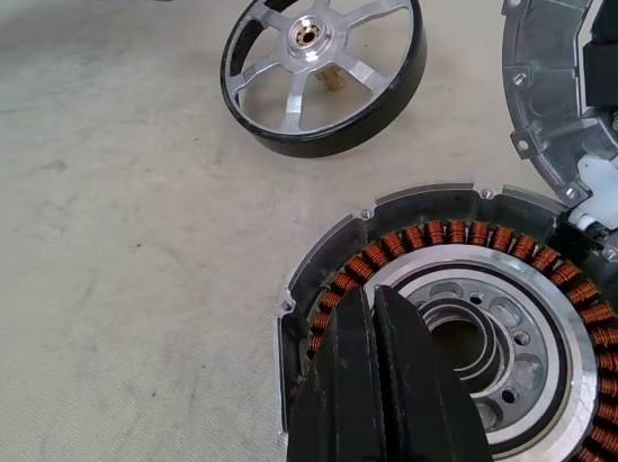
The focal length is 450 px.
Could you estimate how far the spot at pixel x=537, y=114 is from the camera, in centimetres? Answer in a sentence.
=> The spot at pixel x=537, y=114 lies at roughly 10.2 centimetres from the camera.
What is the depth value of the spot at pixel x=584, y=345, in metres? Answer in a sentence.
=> The spot at pixel x=584, y=345 has a depth from the camera of 0.099 metres.
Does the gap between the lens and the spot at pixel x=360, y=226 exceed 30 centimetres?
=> no
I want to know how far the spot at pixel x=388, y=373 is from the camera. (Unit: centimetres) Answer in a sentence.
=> The distance between the lens and the spot at pixel x=388, y=373 is 7.1 centimetres.
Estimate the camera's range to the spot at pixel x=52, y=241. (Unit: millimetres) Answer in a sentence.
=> The camera sees the spot at pixel x=52, y=241 at a depth of 173 millimetres.
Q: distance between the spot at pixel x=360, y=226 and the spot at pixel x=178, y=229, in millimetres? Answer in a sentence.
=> The Euclidean distance from the spot at pixel x=360, y=226 to the spot at pixel x=178, y=229 measures 75 millimetres.
